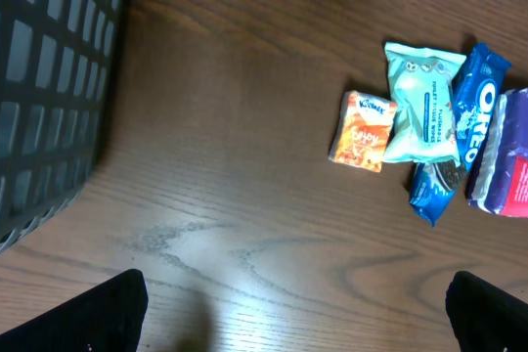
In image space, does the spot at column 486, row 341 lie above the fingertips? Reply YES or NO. NO.
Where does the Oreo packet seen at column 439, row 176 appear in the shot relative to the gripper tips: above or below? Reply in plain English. In the shot, the Oreo packet seen at column 439, row 176 is above the gripper tips.
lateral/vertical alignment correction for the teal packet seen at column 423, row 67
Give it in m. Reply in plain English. 0.127 m to the right and 0.032 m up.
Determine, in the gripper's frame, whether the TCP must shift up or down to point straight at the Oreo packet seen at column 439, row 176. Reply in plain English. Move down.
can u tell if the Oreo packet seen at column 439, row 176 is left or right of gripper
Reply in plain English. Right, as far as I can tell.
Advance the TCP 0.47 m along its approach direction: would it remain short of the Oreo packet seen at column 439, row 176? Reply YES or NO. NO
